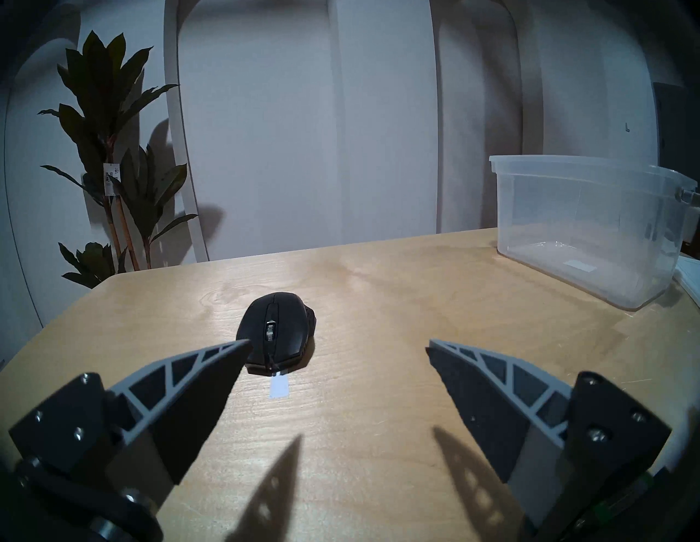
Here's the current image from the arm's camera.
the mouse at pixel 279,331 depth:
21.8 cm.
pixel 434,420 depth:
15.9 cm.
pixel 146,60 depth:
75.1 cm.
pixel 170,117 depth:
104.7 cm.
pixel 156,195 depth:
105.2 cm.
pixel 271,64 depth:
121.4 cm.
